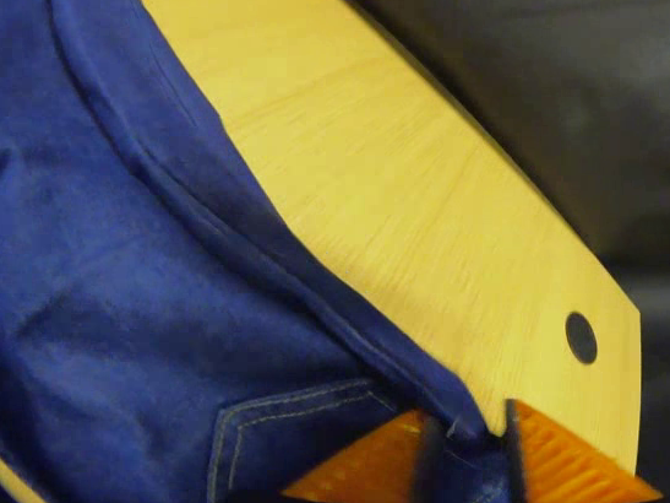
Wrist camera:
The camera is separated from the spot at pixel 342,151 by 24.5 cm.
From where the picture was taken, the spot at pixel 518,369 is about 23.9 cm away.
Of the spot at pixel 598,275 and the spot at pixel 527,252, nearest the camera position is the spot at pixel 527,252.
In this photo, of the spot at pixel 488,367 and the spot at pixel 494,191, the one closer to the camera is the spot at pixel 488,367.
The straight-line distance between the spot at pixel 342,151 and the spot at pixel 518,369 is 20.5 cm.
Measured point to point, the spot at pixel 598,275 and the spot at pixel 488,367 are 28.1 cm apart.
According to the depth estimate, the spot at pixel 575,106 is 28.5 cm from the camera.
